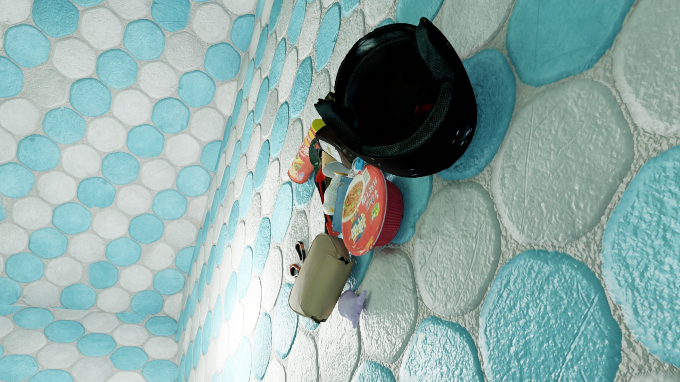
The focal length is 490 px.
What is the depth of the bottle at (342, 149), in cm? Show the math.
Endpoints: (323, 127), (376, 166)
Physical span ≈ 15.3 cm
Span in the image = √((376 − 323)² + (166 − 127)²) = 66 px
Distance from the camera = focal length × physical span ÷ span in the image = 490 × 15.3 ÷ 66 = 113.6 cm
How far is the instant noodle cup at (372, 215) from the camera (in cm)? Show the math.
Endpoints: (370, 164), (362, 255)
Physical span ≈ 19.2 cm
Span in the image = √((370 − 362)² + (255 − 164)²) = 91 px
Distance from the camera = focal length × physical span ÷ span in the image = 490 × 19.2 ÷ 91 = 103.4 cm
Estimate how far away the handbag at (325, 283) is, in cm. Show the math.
Endpoints: (320, 233), (320, 322)
Physical span ≈ 21.2 cm
Span in the image = 322 − 233 = 89 px
Distance from the camera = focal length × physical span ÷ span in the image = 490 × 21.2 ÷ 89 = 116.7 cm
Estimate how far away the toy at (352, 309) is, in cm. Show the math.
Endpoints: (365, 290), (352, 327)
Physical span ≈ 8.7 cm
Span in the image = √((365 − 352)² + (327 − 290)²) = 39 px
Distance from the camera = focal length × physical span ÷ span in the image = 490 × 8.7 ÷ 39 = 109.3 cm
